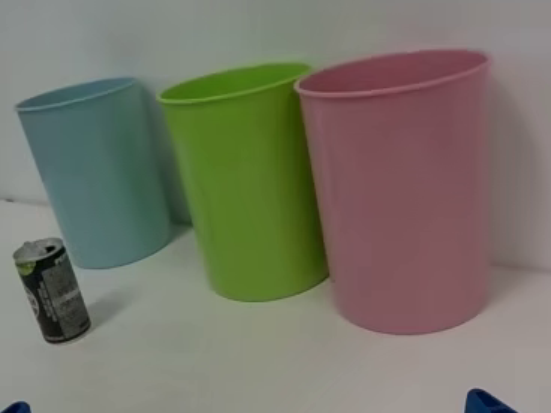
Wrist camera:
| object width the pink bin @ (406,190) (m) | 0.137 |
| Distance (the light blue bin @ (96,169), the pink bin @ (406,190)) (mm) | 395 |
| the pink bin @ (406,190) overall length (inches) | 9.8 |
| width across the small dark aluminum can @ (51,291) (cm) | 5.1 |
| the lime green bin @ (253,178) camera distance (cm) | 53.7 |
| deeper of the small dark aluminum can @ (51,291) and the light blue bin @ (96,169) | light blue bin |
